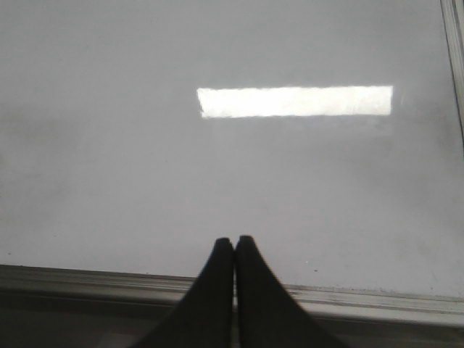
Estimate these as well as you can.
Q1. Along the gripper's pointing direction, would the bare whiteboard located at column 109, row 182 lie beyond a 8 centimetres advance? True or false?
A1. true

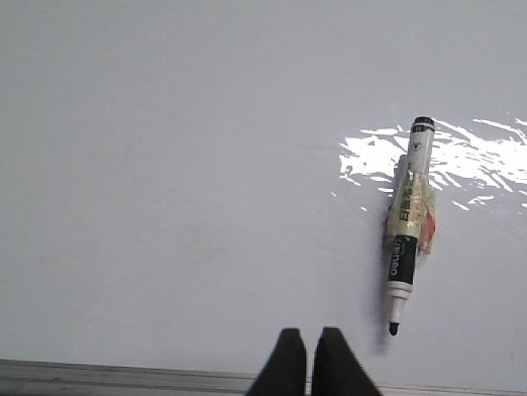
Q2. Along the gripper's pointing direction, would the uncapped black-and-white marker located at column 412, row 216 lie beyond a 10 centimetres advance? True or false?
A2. true

